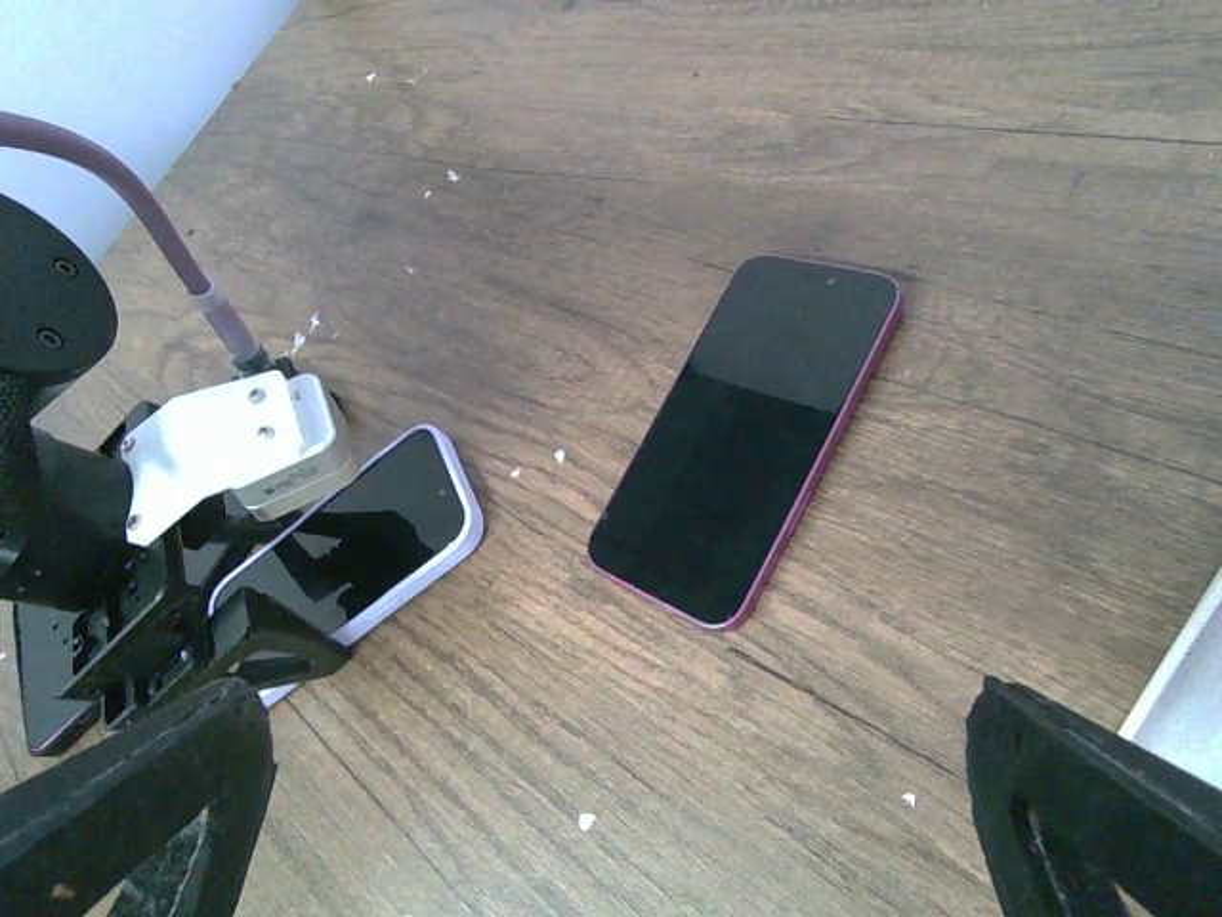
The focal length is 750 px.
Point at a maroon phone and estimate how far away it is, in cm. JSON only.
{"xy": [711, 497], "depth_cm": 27.6}
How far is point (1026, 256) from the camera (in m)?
0.268
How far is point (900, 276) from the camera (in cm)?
28.8
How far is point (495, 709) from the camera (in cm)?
28.7
